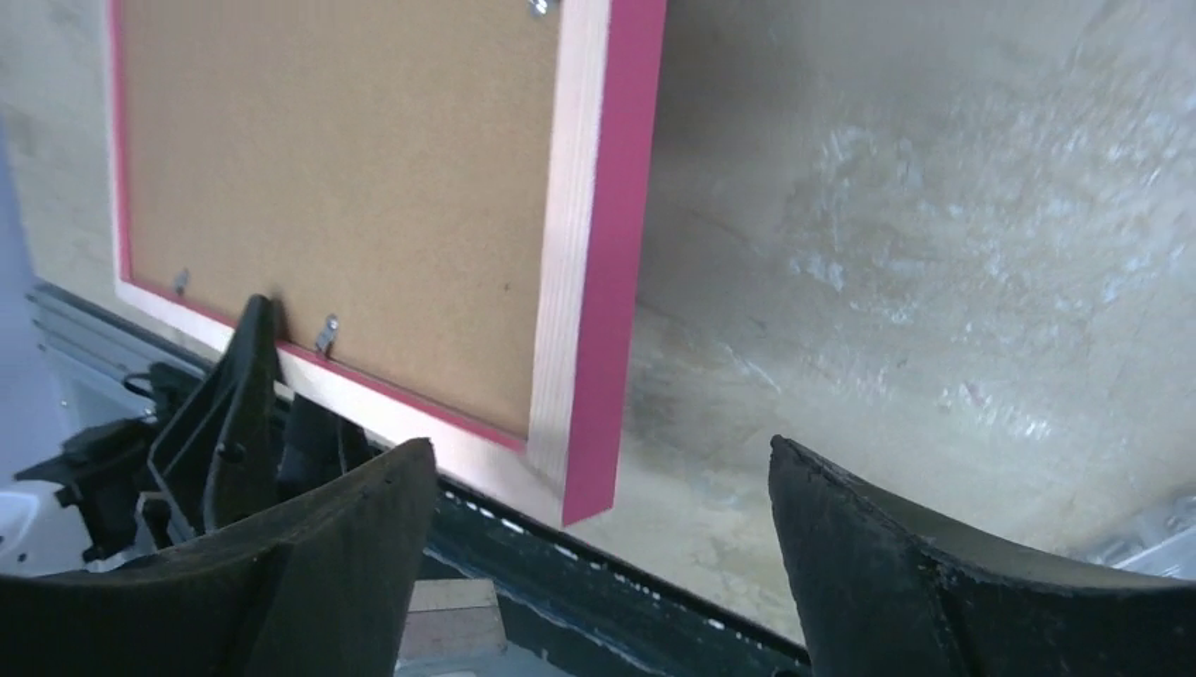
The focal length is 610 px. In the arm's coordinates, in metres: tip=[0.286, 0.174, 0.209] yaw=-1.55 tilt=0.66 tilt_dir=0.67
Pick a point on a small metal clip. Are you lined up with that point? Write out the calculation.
Small metal clip: pixel (326, 337)
Where the gripper would land if lowered straight down: (763, 294)
Offset right in the picture ≈ -0.143 m
Offset up in the picture ≈ -0.001 m
Picture right, in the arm's axes = (cos(yaw), sin(yaw)) = (cos(-1.55), sin(-1.55)) = (0.021, -1.000)
Picture up, in the arm's axes = (-sin(yaw), cos(yaw)) = (1.000, 0.021)
Move = offset right × picture right + offset up × picture up = -0.143 × (0.021, -1.000) + (-0.001) × (1.000, 0.021) = (-0.004, 0.143) m
Goal = tip + move = (0.286, 0.174) + (-0.004, 0.143) = (0.282, 0.317) m
Distance to move = √((-0.004)² + 0.143²) = 0.143 m
Lined up (within 0.02 m)? 0.143 ≥ 0.02, so no
